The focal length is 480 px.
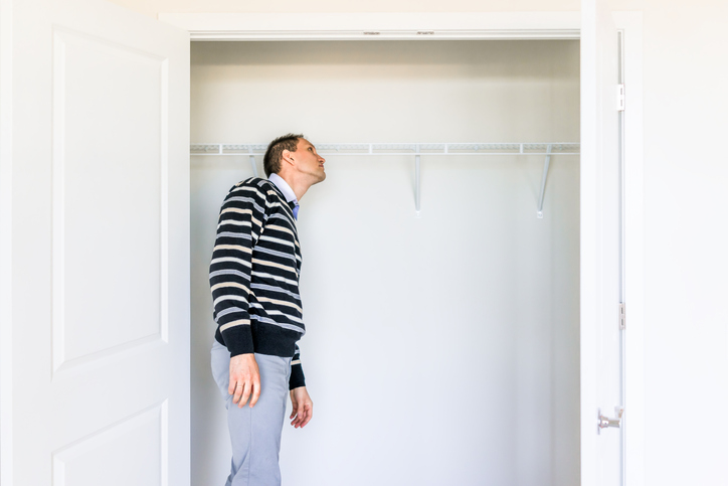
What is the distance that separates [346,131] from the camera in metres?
2.12

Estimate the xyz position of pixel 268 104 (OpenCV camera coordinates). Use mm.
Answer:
(-419, -612, 2113)

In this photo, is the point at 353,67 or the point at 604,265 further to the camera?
the point at 353,67

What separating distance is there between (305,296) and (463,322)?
71cm

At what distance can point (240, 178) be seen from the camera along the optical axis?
2.12m

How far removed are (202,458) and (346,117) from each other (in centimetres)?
164

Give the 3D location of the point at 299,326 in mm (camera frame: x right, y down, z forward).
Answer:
(-212, 273, 1565)

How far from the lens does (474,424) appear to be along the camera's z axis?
2.10 metres

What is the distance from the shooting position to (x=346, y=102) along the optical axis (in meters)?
2.12

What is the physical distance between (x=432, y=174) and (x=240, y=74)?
0.96 meters

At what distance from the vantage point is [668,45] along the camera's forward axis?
1597 millimetres

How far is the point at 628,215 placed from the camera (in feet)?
5.20

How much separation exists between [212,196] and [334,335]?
82cm

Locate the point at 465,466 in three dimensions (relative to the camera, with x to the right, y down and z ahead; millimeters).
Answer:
(443, 979, 2102)

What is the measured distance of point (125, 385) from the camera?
1345 mm

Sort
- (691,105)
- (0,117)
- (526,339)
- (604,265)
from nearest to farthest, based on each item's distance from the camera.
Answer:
(0,117) → (604,265) → (691,105) → (526,339)

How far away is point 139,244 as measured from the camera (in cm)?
141

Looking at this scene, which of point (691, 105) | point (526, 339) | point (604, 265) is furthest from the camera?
point (526, 339)

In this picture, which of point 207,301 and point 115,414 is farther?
point 207,301

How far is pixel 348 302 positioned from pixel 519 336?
0.76m

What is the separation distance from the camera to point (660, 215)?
1595mm

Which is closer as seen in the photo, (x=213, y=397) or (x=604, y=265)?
(x=604, y=265)

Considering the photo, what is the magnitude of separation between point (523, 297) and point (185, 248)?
1405 millimetres
